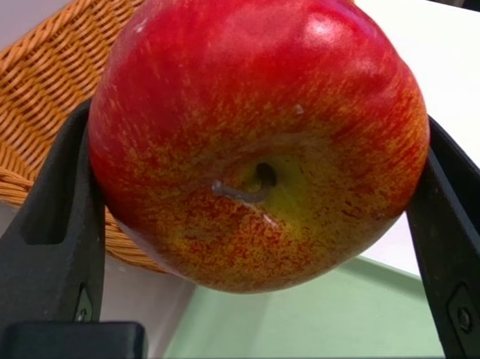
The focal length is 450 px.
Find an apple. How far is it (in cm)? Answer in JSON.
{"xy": [259, 119], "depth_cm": 8.0}
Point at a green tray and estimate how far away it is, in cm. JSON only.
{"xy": [351, 315], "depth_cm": 25.9}
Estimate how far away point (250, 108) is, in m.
0.078
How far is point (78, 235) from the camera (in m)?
0.081
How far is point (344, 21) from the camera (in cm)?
8.2
